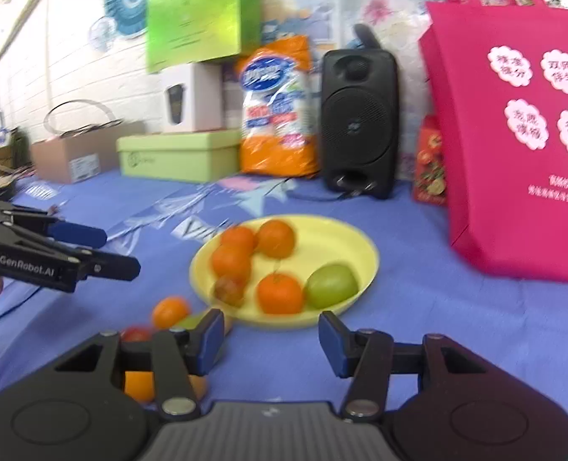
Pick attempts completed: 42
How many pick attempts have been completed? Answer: 42 pick attempts
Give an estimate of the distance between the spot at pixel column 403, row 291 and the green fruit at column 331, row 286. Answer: approximately 87 mm
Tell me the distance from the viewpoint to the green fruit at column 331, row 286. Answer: approximately 258 mm
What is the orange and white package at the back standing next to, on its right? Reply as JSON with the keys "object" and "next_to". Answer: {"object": "orange and white package", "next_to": "black speaker"}
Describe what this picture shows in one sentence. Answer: A robot gripper is over a table with a blue cloth, facing a pale yellow bowl of fruit, with more fruit beside it and boxes, a bag and a black speaker behind.
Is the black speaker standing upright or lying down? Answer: Standing upright
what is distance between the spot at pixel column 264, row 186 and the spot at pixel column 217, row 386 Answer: approximately 409 mm
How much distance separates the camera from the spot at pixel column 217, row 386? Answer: approximately 200 mm
